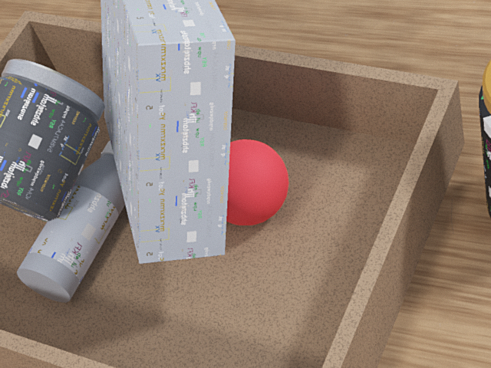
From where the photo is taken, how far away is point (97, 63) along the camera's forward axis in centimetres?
91.5

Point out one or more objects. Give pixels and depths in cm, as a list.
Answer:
- ball [255, 182]: 75.5 cm
- box [169, 121]: 64.6 cm

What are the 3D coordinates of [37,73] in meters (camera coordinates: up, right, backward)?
(0.081, -0.153, -0.750)

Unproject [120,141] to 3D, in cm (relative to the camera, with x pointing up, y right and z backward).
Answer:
(3.2, -9.3, -75.5)

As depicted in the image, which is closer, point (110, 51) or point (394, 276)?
point (394, 276)

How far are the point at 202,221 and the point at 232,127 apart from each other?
190mm

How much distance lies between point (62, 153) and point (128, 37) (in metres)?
0.136

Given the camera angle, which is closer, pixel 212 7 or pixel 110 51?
pixel 212 7

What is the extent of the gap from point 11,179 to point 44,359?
0.443 feet

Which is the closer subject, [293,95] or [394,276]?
[394,276]

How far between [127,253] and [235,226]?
3.53 inches

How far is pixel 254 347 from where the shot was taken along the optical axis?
2.420ft

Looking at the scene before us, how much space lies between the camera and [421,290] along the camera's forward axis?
2.417ft

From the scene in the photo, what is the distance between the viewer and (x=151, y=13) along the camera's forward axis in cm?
65.0

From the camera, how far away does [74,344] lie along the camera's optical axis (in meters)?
0.775

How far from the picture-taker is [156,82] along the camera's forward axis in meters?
0.628

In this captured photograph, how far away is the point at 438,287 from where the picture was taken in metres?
0.735

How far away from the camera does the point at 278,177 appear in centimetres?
76.6
